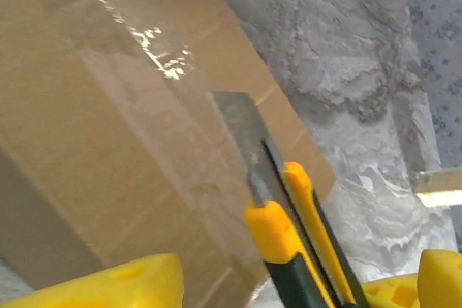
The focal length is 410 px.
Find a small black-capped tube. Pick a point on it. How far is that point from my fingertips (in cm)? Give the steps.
Where the fingertips would meet: at (298, 273), depth ≈ 9.3 cm
Small black-capped tube: at (453, 183), depth ≈ 58.7 cm
Ahead = object depth − fingertip depth = 58.7 − 9.3 = 49.4 cm
Right of the fingertips ≈ 23.2 cm
Down from the fingertips ≈ 5.6 cm
Straight-line distance = √(ahead² + right² + down²) = √(49.4² + 23.2² + 5.6²) = 54.9 cm
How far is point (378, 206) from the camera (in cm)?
56.2
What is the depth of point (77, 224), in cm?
14.8
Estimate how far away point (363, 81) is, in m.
0.601
